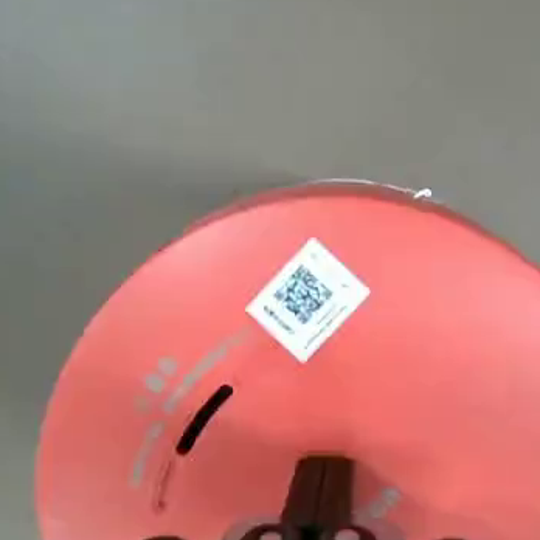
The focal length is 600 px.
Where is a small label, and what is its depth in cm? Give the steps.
Location: (314, 294)
Edge pixels: (273, 337), (342, 263)
Size in the image = sqrt((342 - 273)**2 + (337 - 263)**2) = 101 px
Physical size ~ 2.6 cm
Depth = focal length * physical size / size in the image = 600 * 2.6 / 101 = 15.4 cm
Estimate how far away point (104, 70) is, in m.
0.32
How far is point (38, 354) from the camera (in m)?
0.35
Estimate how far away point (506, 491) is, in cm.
15.6
